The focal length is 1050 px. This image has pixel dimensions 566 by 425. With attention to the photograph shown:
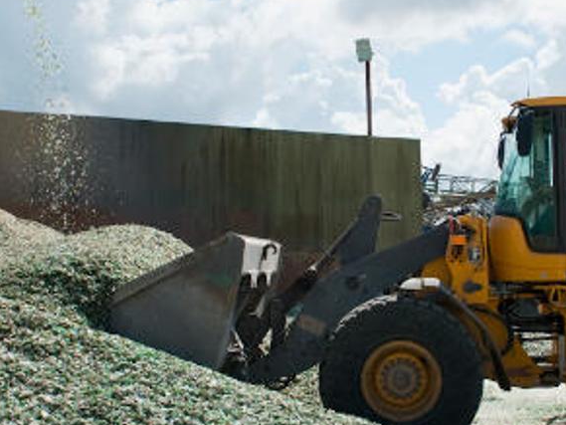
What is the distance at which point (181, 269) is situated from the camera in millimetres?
7403

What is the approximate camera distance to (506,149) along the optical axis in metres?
7.83

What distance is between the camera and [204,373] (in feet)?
20.7

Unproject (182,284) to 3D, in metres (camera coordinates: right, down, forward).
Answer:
(-0.69, 0.50, 7.41)

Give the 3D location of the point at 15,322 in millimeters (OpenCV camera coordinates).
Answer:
(-1574, 653, 6400)

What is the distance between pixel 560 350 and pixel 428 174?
2099 cm

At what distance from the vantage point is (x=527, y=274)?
7.40 meters

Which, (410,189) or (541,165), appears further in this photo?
(410,189)

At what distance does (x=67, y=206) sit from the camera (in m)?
15.2

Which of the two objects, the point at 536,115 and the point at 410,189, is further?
the point at 410,189

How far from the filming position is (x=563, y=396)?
9.60m

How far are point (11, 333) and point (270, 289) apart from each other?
2563 millimetres

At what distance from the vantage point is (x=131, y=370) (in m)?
6.10

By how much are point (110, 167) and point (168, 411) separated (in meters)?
10.3

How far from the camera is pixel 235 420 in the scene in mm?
5724

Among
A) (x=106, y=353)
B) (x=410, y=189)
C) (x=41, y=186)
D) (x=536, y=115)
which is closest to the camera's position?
(x=106, y=353)

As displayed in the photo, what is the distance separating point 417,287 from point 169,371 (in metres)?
1.87

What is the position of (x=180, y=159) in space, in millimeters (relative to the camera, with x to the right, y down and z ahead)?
(-1536, -797, 16134)

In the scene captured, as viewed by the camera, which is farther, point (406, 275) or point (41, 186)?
point (41, 186)

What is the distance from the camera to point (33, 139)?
15.1 metres

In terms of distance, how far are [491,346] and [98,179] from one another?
938cm

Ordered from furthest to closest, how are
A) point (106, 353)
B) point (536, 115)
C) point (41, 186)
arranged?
point (41, 186)
point (536, 115)
point (106, 353)

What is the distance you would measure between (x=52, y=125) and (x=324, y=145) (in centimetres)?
449
